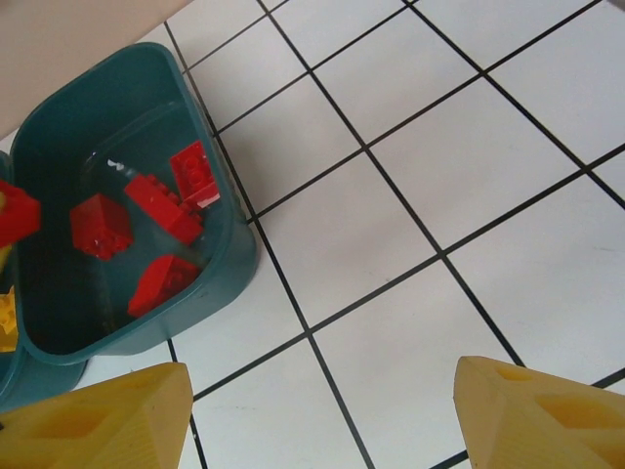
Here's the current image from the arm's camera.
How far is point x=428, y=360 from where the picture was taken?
22.5 cm.

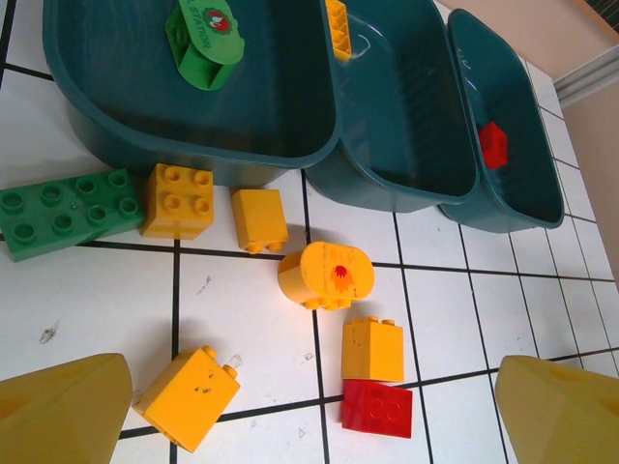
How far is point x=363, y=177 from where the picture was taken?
26.3 cm.

